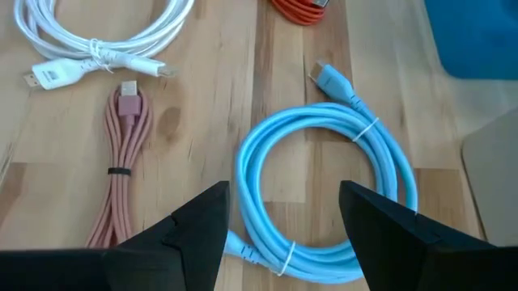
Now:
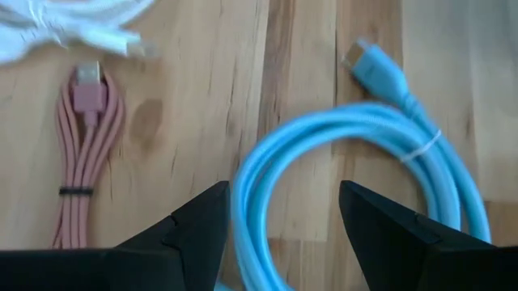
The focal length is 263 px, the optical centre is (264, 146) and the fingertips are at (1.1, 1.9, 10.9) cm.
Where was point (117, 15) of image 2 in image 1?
[146, 50]
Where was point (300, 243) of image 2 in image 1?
[285, 204]
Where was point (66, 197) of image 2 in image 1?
[113, 176]
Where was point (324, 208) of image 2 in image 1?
[302, 178]
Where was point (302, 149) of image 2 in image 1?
[282, 133]
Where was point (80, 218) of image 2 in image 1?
[123, 192]
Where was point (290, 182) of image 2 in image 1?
[275, 161]
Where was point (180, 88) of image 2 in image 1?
[193, 98]
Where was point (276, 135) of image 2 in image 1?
[264, 124]
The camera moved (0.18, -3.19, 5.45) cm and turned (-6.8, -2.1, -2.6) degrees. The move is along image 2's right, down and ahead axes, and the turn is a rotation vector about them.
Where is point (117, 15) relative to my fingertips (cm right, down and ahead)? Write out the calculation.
Same point in image 1: (146, 50)
Lens distortion: small
With the camera's turn undone = (146, 50) rotated by (6.8, 2.1, 2.6) degrees = (157, 9)
Disparity in x = 157 - 117 = 40 px
Pixels from centre = 157 - 264 = -107 px
Depth = (focal length × move right - pixels from centre × move ahead) / disparity = (263 × 0.18 - (-107) × 5.45) / 40 = (47.34 - (-583.15)) / 40 = 630.49 / 40 = 15.8 cm
Right of the camera = (x - centre x) × depth / focal length = (117 - 264) × 15.8 / 263 = -8.8 cm
Down from the camera = (y - centre y) × depth / focal length = (15 - 146) × 15.8 / 263 = -7.9 cm
From the fingertips = (right, down, depth) - fingertips = (-8.8, -7.9, 15.8) - (1.1, 1.9, 10.9) = (-9.9, -9.8, 4.9) cm
Between the fingers? no
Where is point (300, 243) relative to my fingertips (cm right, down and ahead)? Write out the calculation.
Same point in image 1: (285, 204)
Lens distortion: small
With the camera's turn undone = (285, 204) rotated by (6.8, 2.1, 2.6) degrees = (292, 173)
Disparity in y = 173 - 243 = -70 px
Pixels from centre = 173 - 146 = 27 px
Depth = (focal length × move down - pixels from centre × move ahead) / disparity = (263 × (-3.19) - 27 × 5.45) / (-70) = (-838.97 - 147.15) / (-70) = -986.12 / (-70) = 14.1 cm
Right of the camera = (x - centre x) × depth / focal length = (300 - 264) × 14.1 / 263 = 1.9 cm
Down from the camera = (y - centre y) × depth / focal length = (243 - 146) × 14.1 / 263 = 5.2 cm
From the fingertips = (right, down, depth) - fingertips = (1.9, 5.2, 14.1) - (1.1, 1.9, 10.9) = (0.8, 3.3, 3.2) cm
Between the fingers? no
